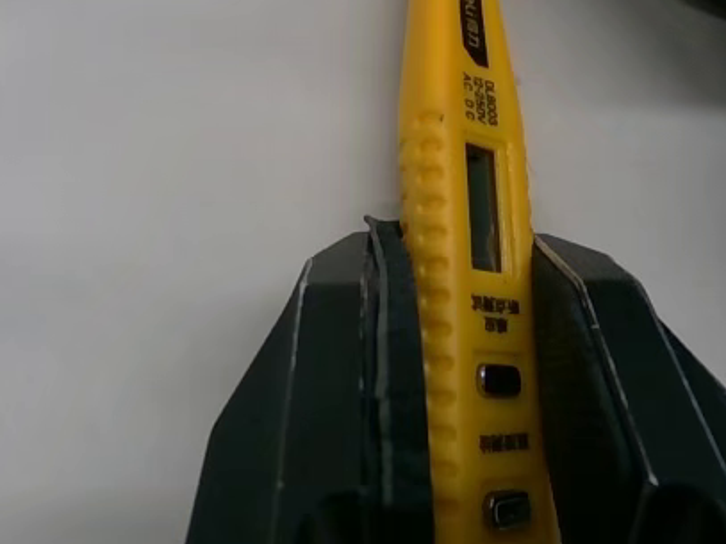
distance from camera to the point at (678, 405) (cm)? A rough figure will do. 6 cm
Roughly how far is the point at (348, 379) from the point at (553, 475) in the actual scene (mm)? 30 mm
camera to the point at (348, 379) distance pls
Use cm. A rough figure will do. 7 cm
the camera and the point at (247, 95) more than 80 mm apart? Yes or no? Yes
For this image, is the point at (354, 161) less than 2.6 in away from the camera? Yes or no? No
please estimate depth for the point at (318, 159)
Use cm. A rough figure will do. 10 cm
